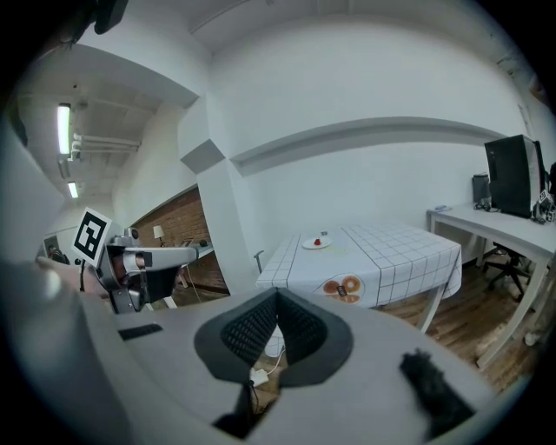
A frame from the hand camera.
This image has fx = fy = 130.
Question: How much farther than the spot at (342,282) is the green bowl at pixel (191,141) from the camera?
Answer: I can't see the green bowl here.

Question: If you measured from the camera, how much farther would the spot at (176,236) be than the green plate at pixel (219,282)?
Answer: I'd need a view that shows the green plate, and this one doesn't.

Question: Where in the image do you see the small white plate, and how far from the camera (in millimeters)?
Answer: (309,244), 680mm

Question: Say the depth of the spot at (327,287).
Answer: 375mm.

